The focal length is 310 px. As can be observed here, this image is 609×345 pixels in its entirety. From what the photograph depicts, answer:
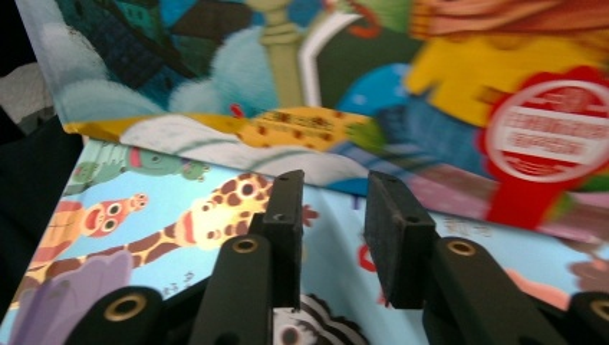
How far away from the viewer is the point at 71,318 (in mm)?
139

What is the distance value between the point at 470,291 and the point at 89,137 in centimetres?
22.9

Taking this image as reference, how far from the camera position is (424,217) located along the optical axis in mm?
76

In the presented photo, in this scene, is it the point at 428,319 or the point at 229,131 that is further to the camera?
the point at 229,131

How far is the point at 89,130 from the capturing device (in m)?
0.20

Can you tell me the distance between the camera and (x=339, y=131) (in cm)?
14.5

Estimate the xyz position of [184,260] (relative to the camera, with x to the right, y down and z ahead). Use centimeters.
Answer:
(-5.7, 4.2, 14.9)

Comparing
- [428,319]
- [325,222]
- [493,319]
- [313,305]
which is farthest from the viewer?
[325,222]

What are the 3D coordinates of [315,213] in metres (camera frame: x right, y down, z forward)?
(0.006, 0.020, 0.155)

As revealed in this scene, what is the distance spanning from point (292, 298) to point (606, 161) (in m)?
0.13

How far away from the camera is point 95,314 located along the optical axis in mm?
52

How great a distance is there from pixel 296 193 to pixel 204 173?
0.10 m

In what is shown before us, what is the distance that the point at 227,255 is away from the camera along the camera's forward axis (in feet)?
0.21

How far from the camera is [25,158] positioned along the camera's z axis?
26.0cm

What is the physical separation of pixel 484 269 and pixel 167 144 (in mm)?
172

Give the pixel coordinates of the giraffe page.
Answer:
(178,209)

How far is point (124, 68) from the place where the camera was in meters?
0.17

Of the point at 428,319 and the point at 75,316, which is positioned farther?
the point at 75,316
